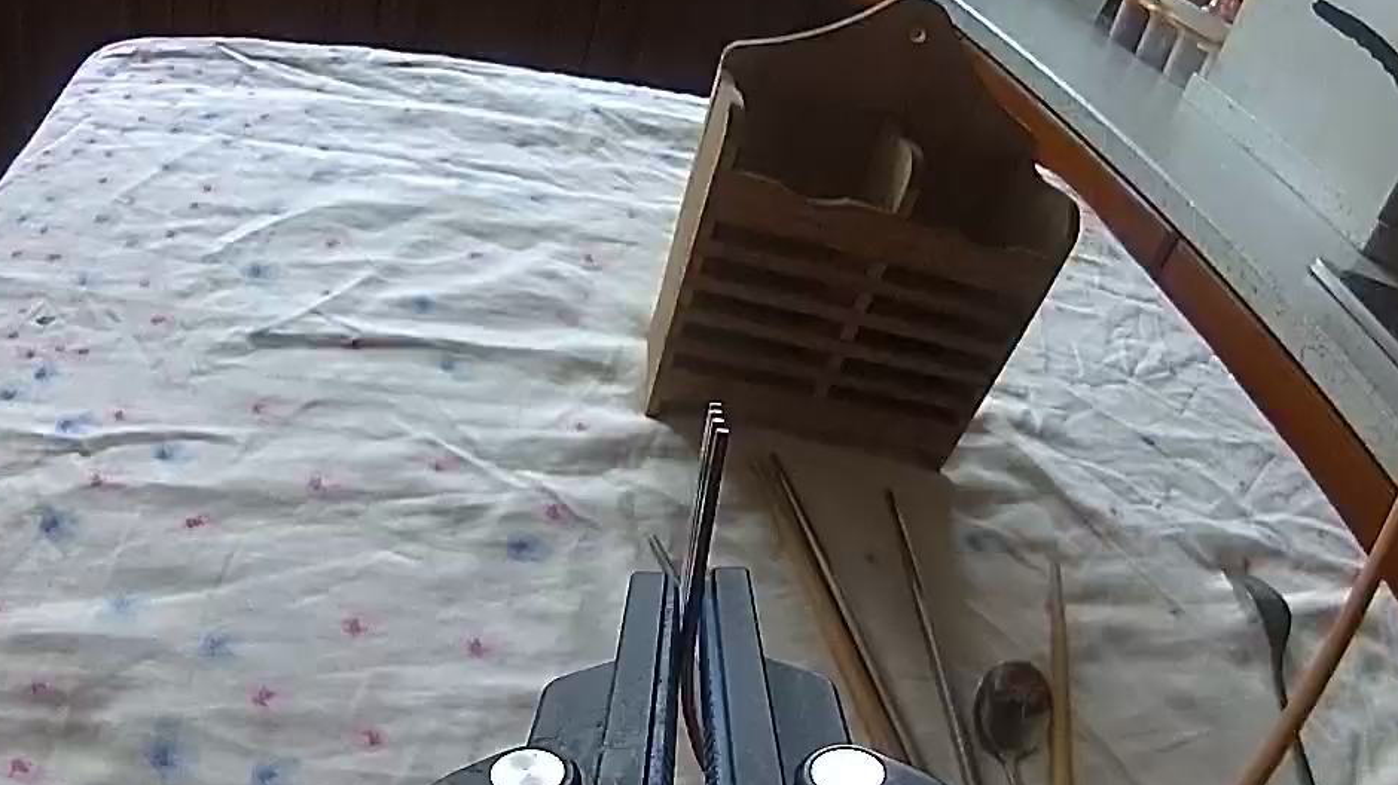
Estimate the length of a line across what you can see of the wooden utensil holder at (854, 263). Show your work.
Real size: about 19.5 cm
Opposite edges: (821, 443), (936, 3)
Size in pixels = sqrt((936 - 821)^2 + (443 - 3)^2) = 455 px
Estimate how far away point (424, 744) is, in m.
0.247
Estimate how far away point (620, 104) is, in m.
0.613
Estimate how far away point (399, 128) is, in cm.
52.3
